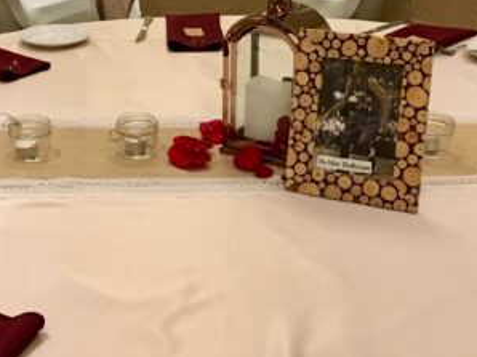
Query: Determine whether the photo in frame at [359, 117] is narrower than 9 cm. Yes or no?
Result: No.
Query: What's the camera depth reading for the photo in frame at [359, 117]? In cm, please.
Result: About 216 cm.
